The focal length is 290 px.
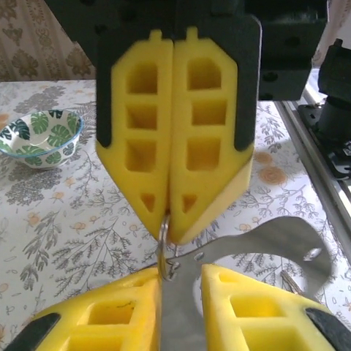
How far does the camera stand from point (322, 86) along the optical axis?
40.7cm

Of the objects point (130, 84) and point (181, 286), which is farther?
point (181, 286)

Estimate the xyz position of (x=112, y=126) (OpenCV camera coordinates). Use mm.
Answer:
(-20, -16, 90)

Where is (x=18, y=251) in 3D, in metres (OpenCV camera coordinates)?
(-0.181, 0.088, 0.327)

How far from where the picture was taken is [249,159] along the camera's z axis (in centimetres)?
8.3

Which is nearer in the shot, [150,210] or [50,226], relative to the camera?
[150,210]

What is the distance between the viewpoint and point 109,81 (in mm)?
90

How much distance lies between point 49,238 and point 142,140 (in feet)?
0.983

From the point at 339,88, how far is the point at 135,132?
1.302ft

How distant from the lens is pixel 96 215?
1.193ft

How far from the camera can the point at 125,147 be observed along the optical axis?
90mm

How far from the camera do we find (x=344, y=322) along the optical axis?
0.257m

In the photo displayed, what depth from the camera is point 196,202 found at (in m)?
0.086

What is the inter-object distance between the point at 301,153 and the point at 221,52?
15.94 inches

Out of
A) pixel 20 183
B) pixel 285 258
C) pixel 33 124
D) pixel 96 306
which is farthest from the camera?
pixel 33 124

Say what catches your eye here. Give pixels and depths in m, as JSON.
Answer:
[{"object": "arm rail", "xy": [349, 183], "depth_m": 0.392}, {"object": "green-patterned bowl", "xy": [40, 135], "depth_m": 0.465}]

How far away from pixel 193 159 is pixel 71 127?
0.408 metres

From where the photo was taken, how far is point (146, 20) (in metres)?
0.090
